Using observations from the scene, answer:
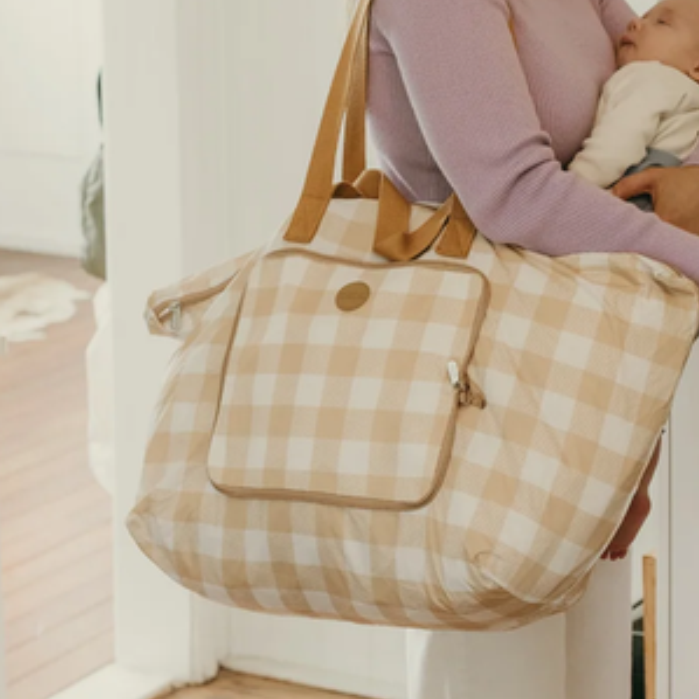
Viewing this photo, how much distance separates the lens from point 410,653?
1904 millimetres

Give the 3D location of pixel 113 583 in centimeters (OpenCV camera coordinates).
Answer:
(-43, 43, 366)

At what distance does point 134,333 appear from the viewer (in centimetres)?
325

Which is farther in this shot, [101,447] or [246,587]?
[101,447]

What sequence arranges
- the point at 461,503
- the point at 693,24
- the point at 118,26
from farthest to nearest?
the point at 118,26 → the point at 693,24 → the point at 461,503

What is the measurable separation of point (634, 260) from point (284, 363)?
1.00ft

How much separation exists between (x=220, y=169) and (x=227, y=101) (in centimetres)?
11

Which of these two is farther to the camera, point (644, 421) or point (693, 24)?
point (693, 24)

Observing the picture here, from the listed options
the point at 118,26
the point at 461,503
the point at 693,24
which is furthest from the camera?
the point at 118,26

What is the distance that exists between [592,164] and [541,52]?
0.36 ft

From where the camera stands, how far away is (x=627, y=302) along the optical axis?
163 centimetres

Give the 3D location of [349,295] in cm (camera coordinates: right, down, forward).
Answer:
(0, -5, 169)

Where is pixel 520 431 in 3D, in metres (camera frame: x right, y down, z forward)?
(0.14, 0.07, 1.61)

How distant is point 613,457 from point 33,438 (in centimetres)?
316

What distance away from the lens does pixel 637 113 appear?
1.79 m

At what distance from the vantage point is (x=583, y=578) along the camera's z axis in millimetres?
1649

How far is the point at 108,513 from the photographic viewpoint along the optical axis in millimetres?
4235

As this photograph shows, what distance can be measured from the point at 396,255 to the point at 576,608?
0.44 metres

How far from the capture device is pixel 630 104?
179 cm

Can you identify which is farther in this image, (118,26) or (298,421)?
(118,26)

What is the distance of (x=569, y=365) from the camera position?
162cm

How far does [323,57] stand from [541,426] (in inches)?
61.8

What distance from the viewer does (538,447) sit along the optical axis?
160cm
